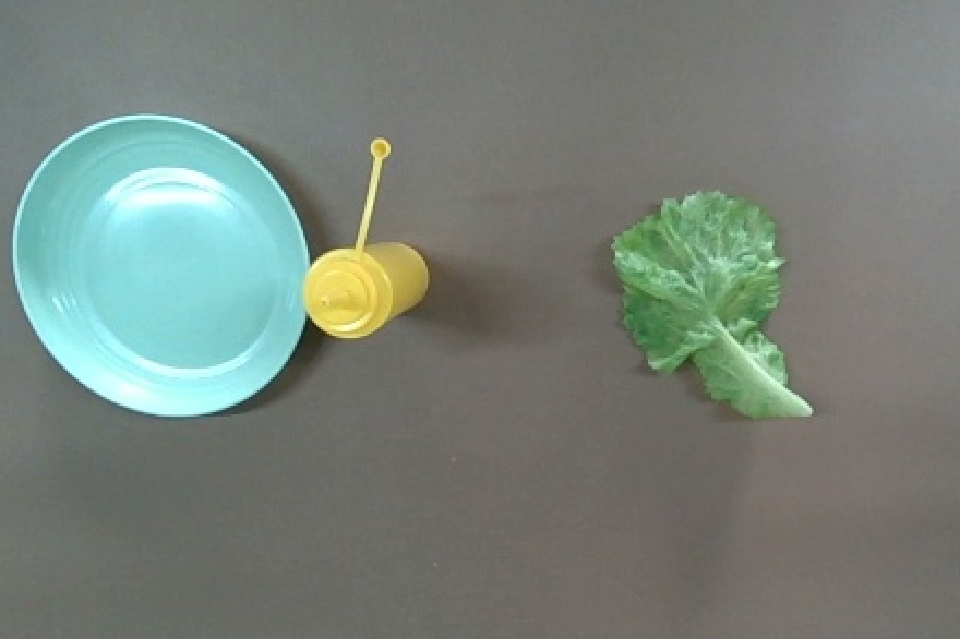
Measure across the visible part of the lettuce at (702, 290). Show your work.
Real span ≈ 13.8 cm
Edges: (685, 200), (723, 399)
Apparent span = sqrt((723 - 685)^2 + (399 - 200)^2) = 203 px
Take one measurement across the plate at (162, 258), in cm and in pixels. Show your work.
Real span ≈ 19.9 cm
Edges: (161, 116), (161, 415)
Apparent span = 415 - 116 = 299 px
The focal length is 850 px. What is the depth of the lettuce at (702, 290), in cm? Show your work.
Depth = focal length * real span / apparent span = 850 * 13.8 / 203 = 57.8 cm
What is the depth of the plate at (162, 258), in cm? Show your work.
Depth = focal length * real span / apparent span = 850 * 19.9 / 299 = 56.6 cm
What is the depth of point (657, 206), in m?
0.576
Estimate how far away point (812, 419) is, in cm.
60.9
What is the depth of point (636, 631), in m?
0.644
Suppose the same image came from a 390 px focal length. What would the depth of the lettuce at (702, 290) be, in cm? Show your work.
Depth = focal length * real span / apparent span = 390 * 13.8 / 203 = 26.5 cm
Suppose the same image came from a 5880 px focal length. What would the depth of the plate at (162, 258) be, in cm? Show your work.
Depth = focal length * real span / apparent span = 5880 * 19.9 / 299 = 391.3 cm
